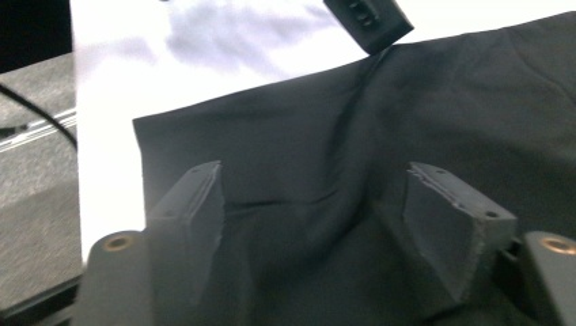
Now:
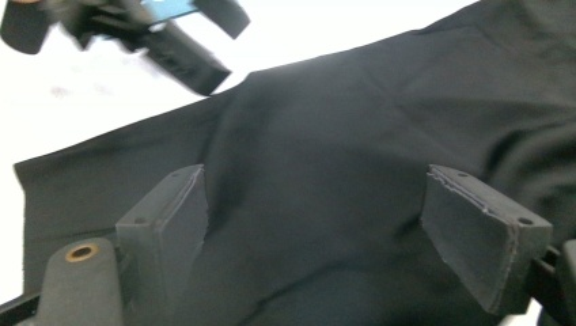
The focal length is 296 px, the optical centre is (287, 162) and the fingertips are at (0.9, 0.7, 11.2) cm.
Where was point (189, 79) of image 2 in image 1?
[363, 34]
